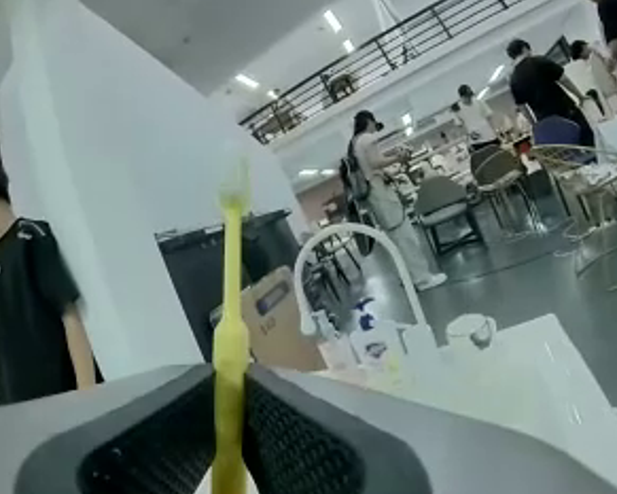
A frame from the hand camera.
Query: Estimate how far the cup at (469, 331) lies from the surface at (524, 319) in the physical scene.
Result: 1.37 metres
Query: Which is nearer to the camera, would you say: the cup at (469, 331) or the surface at (28, 200)?
Result: the cup at (469, 331)
Query: How far away from the viewer does the surface at (253, 331) sit?
Result: 1.24 metres
